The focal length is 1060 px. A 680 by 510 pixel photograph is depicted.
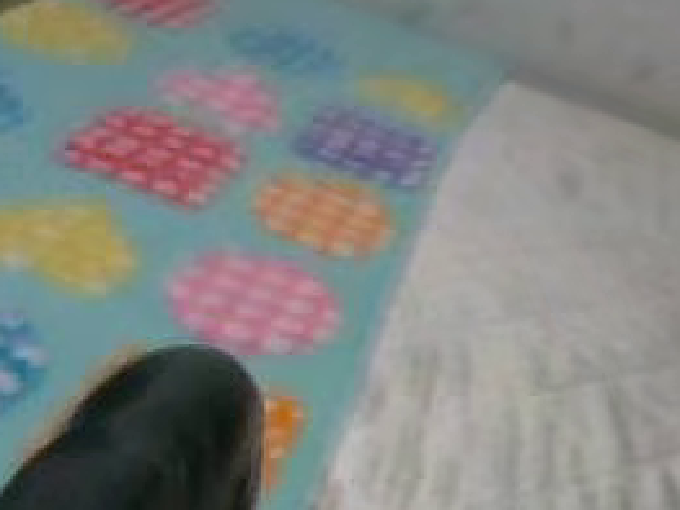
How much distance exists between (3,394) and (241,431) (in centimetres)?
61.4

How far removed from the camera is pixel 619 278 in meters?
0.990

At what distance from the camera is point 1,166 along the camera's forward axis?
2.985ft

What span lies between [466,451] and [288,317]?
0.596ft

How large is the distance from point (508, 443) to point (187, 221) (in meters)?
0.333

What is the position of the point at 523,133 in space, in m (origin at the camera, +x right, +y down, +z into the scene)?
(0.220, -0.145, 1.255)

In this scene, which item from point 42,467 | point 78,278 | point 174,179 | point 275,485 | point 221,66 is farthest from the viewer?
point 221,66

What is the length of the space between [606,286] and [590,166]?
27.9 centimetres

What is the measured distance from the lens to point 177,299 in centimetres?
80.3

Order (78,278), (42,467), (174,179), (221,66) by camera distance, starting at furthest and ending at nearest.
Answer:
(221,66)
(174,179)
(78,278)
(42,467)

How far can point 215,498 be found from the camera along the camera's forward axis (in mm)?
90

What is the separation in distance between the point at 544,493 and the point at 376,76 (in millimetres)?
693

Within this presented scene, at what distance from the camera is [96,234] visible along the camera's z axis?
2.804ft

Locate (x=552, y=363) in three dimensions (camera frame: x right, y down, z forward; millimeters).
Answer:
(172, 88, 836)

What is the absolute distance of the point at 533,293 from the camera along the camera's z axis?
92.8cm

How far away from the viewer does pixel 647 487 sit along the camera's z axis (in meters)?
0.719

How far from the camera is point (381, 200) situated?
1.010m

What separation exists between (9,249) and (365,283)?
26.6 cm

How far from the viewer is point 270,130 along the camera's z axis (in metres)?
1.078

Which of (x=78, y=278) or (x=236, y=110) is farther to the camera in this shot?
(x=236, y=110)

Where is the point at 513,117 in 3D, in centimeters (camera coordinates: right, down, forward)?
(21.3, -16.7, 128.9)

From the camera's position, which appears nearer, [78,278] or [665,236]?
[78,278]

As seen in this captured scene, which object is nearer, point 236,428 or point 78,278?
point 236,428
